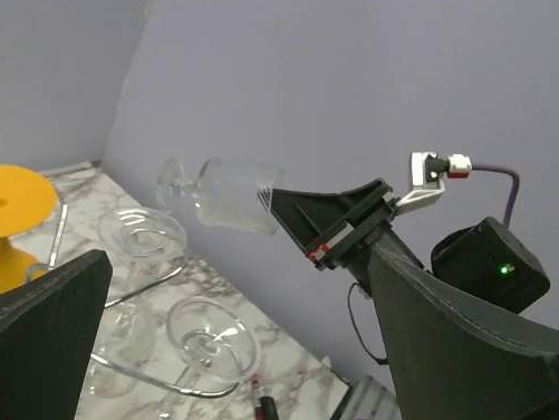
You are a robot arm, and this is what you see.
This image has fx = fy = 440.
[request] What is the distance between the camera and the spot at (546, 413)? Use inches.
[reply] 2.4 inches or so.
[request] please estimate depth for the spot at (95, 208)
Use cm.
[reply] The spot at (95, 208) sits about 86.1 centimetres away.
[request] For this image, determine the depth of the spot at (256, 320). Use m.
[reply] 0.826 metres or so.
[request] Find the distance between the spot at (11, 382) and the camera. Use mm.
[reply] It's 89 millimetres away.
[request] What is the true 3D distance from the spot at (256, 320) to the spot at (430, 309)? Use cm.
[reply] 75.2 centimetres
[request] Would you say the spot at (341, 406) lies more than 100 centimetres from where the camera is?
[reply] nope
